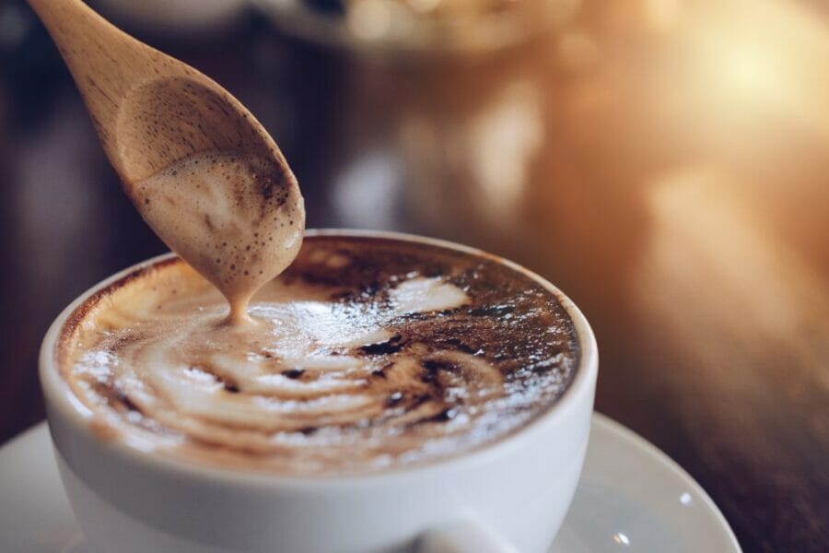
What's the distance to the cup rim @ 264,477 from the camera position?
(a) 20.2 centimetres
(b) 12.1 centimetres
(a)

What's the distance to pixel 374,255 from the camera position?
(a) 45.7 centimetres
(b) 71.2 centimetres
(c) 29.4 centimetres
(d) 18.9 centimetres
(c)

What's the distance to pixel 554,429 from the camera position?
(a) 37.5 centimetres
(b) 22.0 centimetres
(b)

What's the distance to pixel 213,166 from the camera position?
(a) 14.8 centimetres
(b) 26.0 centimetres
(b)

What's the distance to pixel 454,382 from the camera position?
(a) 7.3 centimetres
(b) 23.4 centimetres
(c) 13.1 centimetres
(b)

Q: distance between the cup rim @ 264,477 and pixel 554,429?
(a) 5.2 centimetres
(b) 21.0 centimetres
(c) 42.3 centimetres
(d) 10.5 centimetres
(a)

